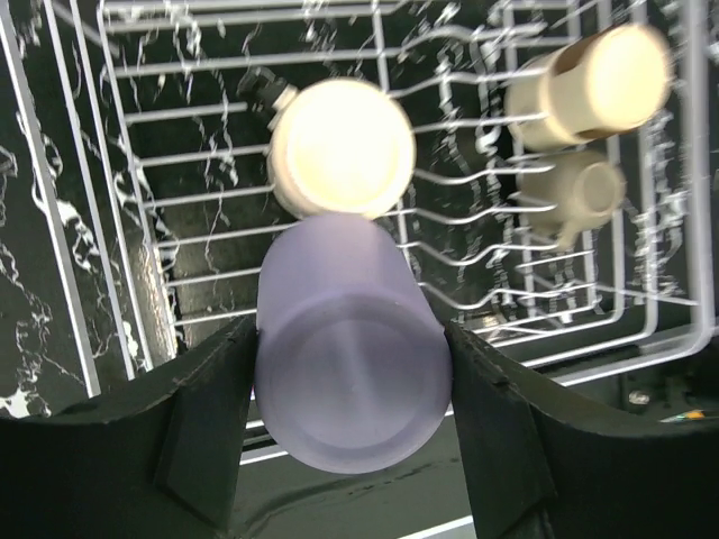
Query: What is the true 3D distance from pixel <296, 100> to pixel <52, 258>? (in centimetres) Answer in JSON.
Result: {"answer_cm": 22.3}
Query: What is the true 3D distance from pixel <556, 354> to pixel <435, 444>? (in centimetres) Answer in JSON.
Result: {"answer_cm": 14.5}
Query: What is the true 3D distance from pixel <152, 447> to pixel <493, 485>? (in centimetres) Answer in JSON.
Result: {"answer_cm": 7.2}
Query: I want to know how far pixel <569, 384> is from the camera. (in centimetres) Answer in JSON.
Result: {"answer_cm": 42.3}
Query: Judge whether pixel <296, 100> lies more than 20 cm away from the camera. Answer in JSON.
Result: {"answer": true}
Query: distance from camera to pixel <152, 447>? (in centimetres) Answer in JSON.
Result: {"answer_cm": 6.9}
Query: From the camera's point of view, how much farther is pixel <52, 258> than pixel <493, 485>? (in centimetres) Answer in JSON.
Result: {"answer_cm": 22.1}
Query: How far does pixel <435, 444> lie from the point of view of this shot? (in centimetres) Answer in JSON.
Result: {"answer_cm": 39.8}
